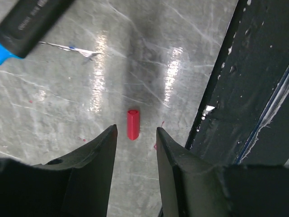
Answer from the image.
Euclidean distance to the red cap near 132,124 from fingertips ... 3.3 cm
